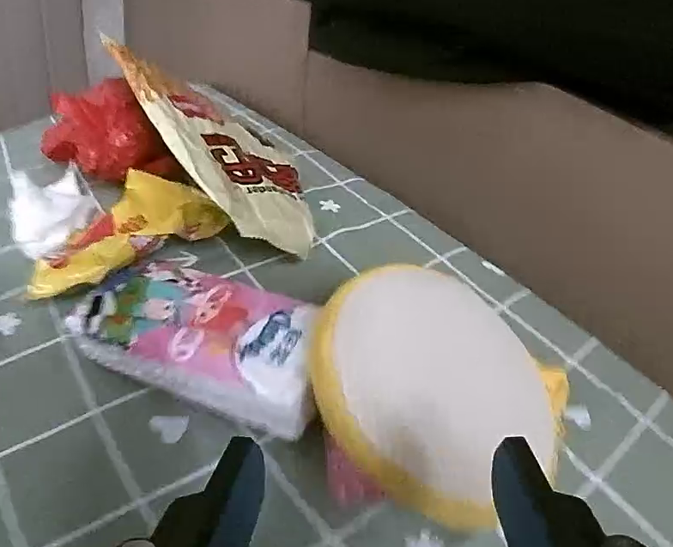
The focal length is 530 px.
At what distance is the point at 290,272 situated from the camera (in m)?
0.271

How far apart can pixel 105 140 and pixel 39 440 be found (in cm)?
18.2

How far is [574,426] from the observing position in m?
0.206

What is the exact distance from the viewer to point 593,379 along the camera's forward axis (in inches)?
8.97

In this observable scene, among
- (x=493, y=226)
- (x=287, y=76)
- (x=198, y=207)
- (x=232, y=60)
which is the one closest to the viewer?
(x=198, y=207)

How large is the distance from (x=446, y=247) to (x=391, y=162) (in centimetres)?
7.6

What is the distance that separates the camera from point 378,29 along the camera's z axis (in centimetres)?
30.1

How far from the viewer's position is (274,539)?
0.525 feet

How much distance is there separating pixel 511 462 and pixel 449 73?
230 mm

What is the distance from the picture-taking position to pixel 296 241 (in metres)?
0.256

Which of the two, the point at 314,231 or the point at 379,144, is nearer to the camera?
the point at 314,231

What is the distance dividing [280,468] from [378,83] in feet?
0.817

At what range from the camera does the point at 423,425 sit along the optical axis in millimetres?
159

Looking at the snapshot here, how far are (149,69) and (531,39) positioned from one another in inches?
7.93

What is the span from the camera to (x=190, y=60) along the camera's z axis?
1.809 feet

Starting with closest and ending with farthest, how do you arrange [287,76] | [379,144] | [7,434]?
[7,434], [379,144], [287,76]

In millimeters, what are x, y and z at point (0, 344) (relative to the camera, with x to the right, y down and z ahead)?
(-160, 30, 212)

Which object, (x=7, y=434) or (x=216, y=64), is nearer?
(x=7, y=434)

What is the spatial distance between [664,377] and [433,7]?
0.228m

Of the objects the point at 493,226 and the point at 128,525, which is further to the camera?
the point at 493,226

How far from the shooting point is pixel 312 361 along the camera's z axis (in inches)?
6.52

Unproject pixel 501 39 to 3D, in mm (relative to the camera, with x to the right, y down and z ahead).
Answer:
(79, -116, 232)

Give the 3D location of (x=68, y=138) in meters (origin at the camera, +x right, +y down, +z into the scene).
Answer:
(-0.168, -0.086, 0.292)
